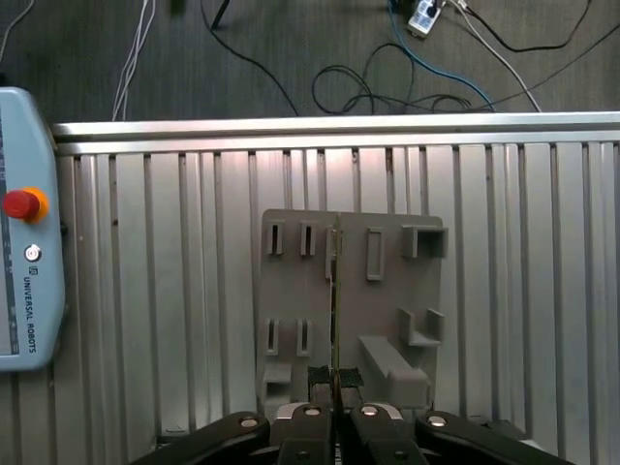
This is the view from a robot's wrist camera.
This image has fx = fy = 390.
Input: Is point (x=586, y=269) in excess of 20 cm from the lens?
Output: yep
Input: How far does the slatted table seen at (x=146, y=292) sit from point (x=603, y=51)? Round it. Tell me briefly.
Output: About 167 cm apart.
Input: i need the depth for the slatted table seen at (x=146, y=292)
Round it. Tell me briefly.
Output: Approximately 43 cm.
